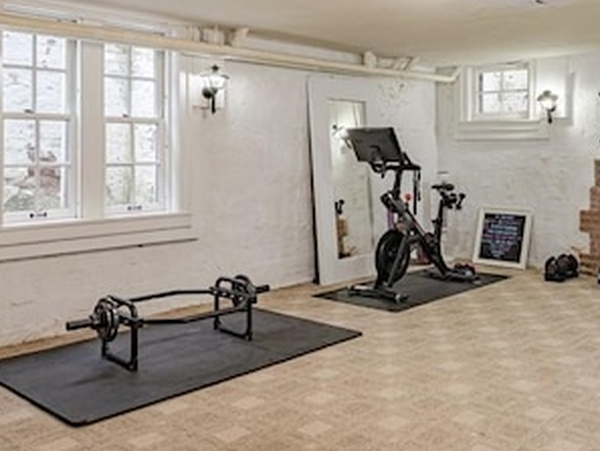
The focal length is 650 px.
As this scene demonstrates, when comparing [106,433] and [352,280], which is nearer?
[106,433]

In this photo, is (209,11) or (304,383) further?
(209,11)

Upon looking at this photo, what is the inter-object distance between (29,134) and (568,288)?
207 inches

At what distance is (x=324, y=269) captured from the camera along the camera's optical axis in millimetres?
7119

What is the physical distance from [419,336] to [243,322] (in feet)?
4.75

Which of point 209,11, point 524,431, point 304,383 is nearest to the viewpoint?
point 524,431

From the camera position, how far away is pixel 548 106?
7317mm

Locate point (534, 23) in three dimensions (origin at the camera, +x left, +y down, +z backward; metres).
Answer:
(-2.09, -1.80, -5.45)

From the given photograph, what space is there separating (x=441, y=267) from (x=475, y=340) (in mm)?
2218

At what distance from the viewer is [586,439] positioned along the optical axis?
10.4 feet

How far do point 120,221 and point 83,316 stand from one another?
31.1 inches

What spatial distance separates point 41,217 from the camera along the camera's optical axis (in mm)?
5483

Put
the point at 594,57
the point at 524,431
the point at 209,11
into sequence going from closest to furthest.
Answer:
the point at 524,431
the point at 209,11
the point at 594,57

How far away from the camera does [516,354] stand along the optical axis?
452 cm

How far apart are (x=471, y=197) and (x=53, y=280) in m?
5.11

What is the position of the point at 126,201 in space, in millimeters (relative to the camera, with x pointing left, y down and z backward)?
(1480, -236, -5980)

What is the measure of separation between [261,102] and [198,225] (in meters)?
1.39

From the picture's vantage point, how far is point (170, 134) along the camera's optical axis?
6048 millimetres

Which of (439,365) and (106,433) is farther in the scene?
(439,365)

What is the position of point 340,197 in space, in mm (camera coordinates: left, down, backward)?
(-471, -328, -7339)

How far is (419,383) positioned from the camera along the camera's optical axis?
4.06 metres

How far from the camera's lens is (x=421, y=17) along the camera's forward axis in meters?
5.37

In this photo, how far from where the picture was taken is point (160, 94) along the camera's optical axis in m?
6.04
